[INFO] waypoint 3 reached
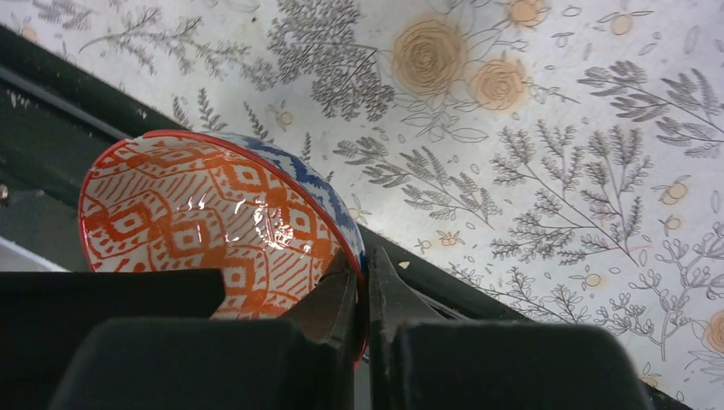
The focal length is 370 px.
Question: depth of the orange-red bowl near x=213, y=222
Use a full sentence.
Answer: The orange-red bowl near x=213, y=222 sits 6.8 inches from the camera.

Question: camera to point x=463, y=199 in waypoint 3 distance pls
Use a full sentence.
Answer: The depth of point x=463, y=199 in waypoint 3 is 9.0 inches.

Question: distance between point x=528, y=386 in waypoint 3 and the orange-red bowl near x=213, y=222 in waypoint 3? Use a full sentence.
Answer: Point x=528, y=386 in waypoint 3 and the orange-red bowl near x=213, y=222 in waypoint 3 sit about 6.5 inches from each other.

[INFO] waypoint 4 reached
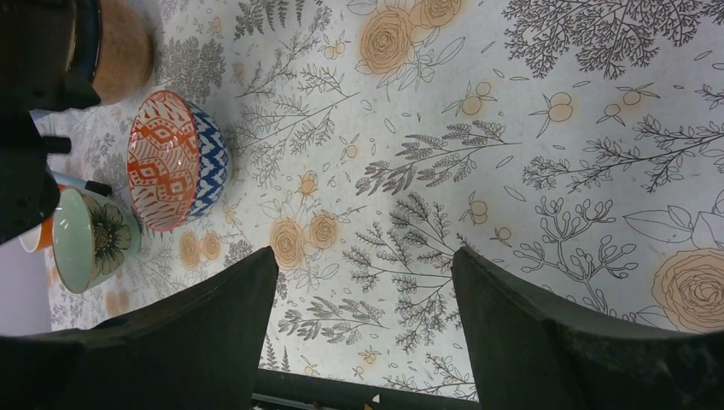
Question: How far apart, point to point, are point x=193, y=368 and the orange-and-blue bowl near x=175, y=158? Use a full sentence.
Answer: Going straight from point x=193, y=368 to the orange-and-blue bowl near x=175, y=158 covers 12.8 inches.

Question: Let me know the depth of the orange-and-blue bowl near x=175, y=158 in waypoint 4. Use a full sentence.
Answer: The camera sees the orange-and-blue bowl near x=175, y=158 in waypoint 4 at a depth of 14.1 inches.

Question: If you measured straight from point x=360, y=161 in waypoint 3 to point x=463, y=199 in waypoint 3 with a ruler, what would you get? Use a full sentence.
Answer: Point x=463, y=199 in waypoint 3 lies at a distance from point x=360, y=161 in waypoint 3 of about 2.7 inches.

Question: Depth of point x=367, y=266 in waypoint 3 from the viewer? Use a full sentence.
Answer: Seen from the camera, point x=367, y=266 in waypoint 3 lies at a depth of 4.7 inches.

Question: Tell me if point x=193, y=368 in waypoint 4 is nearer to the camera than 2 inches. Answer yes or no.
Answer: No

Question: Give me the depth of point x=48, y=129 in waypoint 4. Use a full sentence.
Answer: The z-distance from the camera to point x=48, y=129 in waypoint 4 is 24.1 inches.

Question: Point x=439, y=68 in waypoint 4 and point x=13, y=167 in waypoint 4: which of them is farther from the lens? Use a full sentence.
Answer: Of point x=439, y=68 in waypoint 4 and point x=13, y=167 in waypoint 4, the one sitting further away is point x=439, y=68 in waypoint 4.

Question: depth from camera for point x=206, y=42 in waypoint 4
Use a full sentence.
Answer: Point x=206, y=42 in waypoint 4 is at a depth of 14.0 inches.

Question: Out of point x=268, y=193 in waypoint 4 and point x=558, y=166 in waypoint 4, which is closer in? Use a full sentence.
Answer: Between point x=268, y=193 in waypoint 4 and point x=558, y=166 in waypoint 4, the one closer to the camera is point x=558, y=166 in waypoint 4.

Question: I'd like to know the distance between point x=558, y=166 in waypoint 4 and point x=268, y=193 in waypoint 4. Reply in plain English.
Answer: Straight-line distance, point x=558, y=166 in waypoint 4 to point x=268, y=193 in waypoint 4: 8.7 inches.

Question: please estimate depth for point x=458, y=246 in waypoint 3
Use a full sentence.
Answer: Measured from the camera, point x=458, y=246 in waypoint 3 is 9.4 inches away.

